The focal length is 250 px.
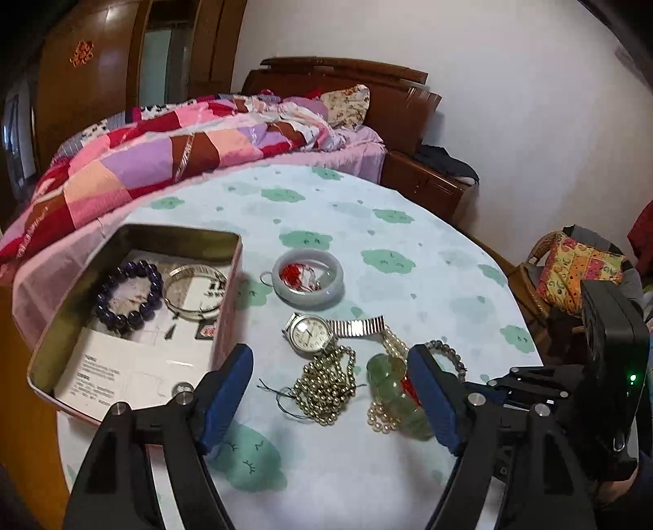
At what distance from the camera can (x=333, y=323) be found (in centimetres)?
22.8

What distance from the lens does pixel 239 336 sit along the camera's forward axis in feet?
0.66

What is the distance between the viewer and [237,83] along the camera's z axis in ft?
7.74

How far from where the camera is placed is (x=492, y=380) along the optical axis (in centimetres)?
15.3

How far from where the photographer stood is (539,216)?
1.19 meters

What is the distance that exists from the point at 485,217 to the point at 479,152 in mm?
455

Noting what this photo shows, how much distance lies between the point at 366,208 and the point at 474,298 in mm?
223

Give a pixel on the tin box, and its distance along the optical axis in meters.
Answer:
(229, 281), 0.182 meters

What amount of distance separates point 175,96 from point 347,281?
3595mm

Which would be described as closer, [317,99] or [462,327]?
[462,327]

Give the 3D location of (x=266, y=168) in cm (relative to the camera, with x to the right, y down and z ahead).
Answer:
(-12.3, -22.0, 44.7)

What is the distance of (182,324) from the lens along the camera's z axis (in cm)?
19.1

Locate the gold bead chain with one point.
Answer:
(327, 383)

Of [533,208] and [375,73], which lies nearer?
[533,208]

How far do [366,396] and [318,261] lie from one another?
0.15 meters

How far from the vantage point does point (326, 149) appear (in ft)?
3.71

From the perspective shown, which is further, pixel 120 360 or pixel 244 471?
pixel 120 360

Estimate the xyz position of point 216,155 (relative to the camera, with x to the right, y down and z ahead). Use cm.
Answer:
(-40.1, -44.4, 74.7)

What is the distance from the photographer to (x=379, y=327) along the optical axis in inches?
8.78
